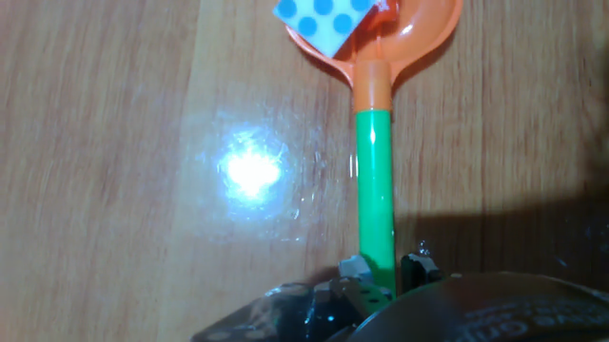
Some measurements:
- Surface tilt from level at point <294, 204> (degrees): 0
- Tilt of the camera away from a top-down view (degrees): 4
